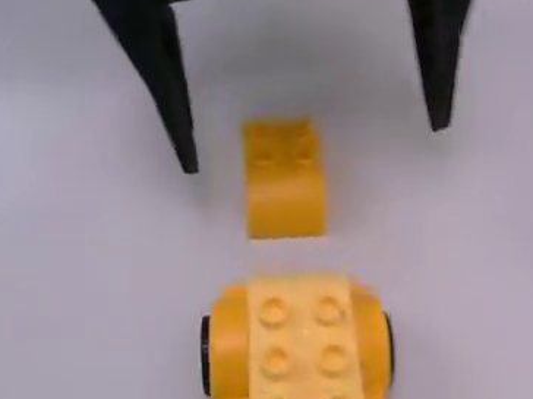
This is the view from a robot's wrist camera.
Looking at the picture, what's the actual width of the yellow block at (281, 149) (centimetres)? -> 3.0
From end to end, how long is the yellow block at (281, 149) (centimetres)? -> 4.9
